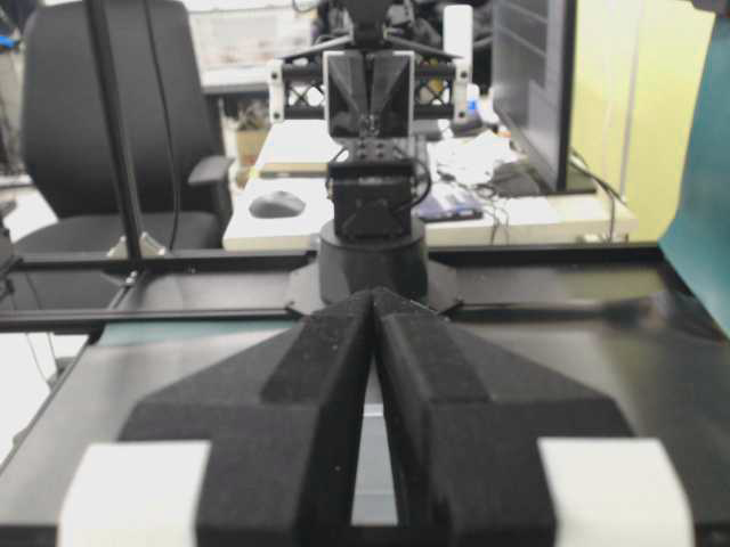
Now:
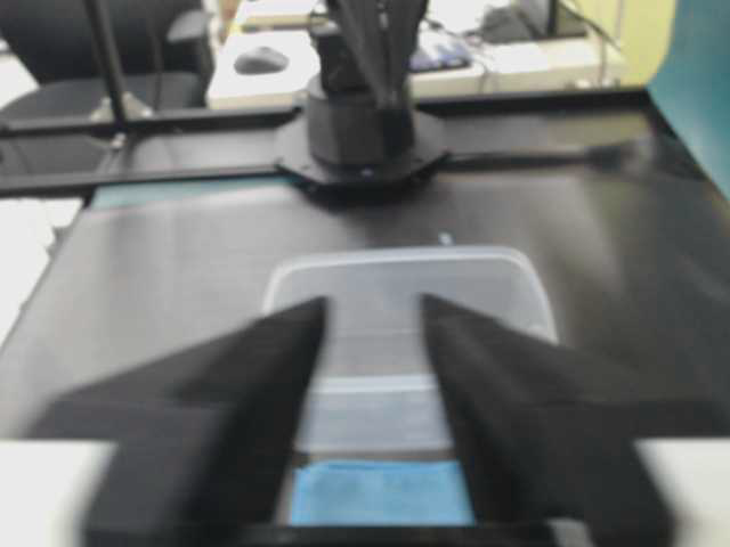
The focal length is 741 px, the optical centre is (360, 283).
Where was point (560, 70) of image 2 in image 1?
[569, 224]
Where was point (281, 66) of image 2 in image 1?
[297, 211]
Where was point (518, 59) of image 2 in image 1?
[529, 213]
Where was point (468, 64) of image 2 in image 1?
[479, 215]
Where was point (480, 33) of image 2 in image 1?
[491, 186]
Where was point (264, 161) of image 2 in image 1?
[275, 303]
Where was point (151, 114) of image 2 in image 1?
[166, 253]
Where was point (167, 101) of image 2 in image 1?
[183, 242]
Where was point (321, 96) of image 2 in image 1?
[334, 242]
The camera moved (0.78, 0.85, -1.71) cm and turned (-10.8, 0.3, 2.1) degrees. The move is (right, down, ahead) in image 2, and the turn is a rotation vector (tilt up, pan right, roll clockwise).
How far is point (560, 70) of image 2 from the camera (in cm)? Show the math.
Same point in image 1: (569, 224)
Lens distortion: small
With the camera's turn undone = (569, 224) rotated by (10.8, -0.3, -2.1) degrees = (567, 72)
Disparity in x = 567 - 560 = 7 px, too small to triangulate
Depth ≈ 114.6 cm
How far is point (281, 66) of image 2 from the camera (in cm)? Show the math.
Same point in image 1: (297, 211)
Lens distortion: small
With the camera's turn undone = (297, 211) rotated by (10.8, -0.3, -2.1) degrees = (285, 68)
Disparity in x = 285 - 281 = 4 px, too small to triangulate
Depth ≈ 115.9 cm
